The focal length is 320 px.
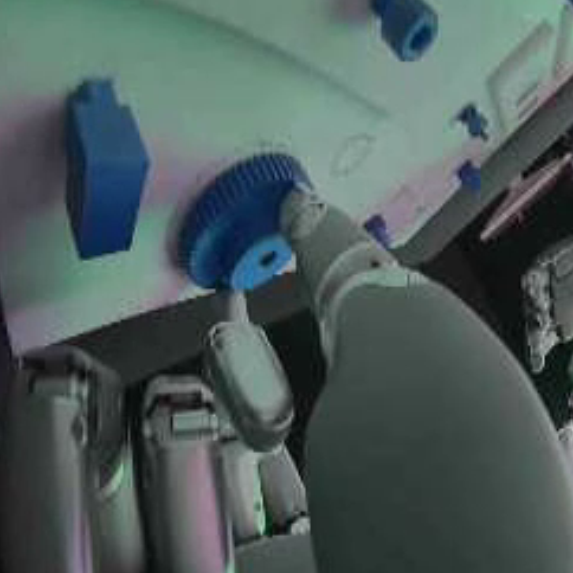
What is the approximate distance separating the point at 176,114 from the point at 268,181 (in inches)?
1.64

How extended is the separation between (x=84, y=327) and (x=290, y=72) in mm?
116

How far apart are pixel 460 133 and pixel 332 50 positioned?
17.5 cm

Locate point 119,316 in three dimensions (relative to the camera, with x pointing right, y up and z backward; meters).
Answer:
(-0.077, -0.009, -0.138)

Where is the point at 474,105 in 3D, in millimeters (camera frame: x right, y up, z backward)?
(121, 102, -180)

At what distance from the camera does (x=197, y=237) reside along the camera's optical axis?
0.117 meters

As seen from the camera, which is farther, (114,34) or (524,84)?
(524,84)

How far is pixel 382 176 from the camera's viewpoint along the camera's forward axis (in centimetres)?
19.5

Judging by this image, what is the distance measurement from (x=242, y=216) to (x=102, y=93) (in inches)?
2.75

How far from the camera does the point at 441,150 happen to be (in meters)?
0.216

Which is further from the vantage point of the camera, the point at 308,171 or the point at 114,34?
the point at 308,171

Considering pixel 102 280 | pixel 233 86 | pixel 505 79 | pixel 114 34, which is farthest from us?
pixel 505 79

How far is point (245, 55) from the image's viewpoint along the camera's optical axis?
81mm

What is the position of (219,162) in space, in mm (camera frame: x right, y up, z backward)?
(-24, 35, -110)

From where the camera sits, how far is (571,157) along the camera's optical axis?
1042 mm

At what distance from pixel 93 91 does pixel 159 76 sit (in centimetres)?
1.7

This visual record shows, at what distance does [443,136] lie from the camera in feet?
0.643

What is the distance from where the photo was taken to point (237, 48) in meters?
0.078

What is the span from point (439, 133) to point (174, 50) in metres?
0.179

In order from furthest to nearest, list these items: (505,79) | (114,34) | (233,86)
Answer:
(505,79)
(233,86)
(114,34)

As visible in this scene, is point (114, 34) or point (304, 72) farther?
point (304, 72)

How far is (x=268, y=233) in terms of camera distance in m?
0.134

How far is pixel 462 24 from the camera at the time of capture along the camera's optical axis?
10.1 cm
